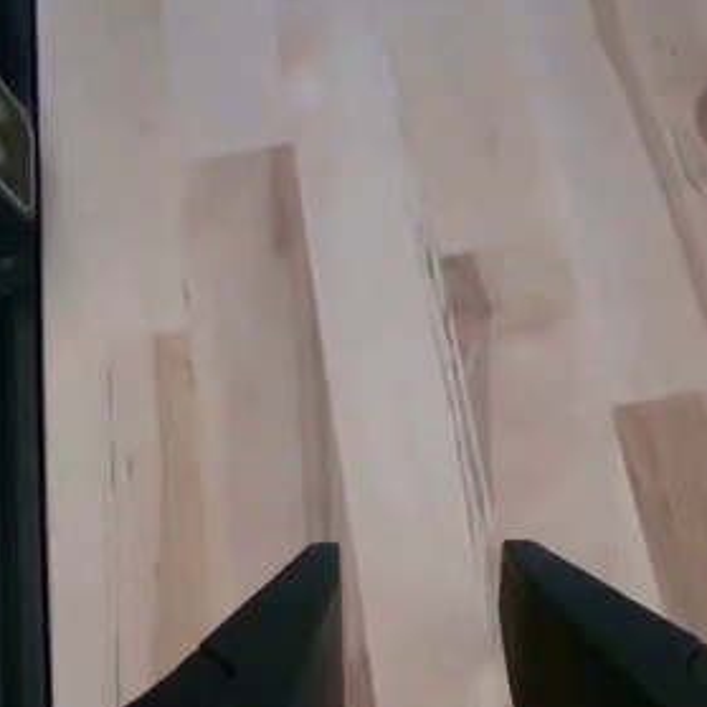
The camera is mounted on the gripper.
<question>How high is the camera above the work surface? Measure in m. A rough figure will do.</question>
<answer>About 0.25 m</answer>
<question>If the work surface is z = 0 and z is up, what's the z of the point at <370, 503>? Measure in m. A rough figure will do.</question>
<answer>About 0.00 m</answer>
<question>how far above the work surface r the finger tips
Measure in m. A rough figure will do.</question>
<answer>About 0.14 m</answer>
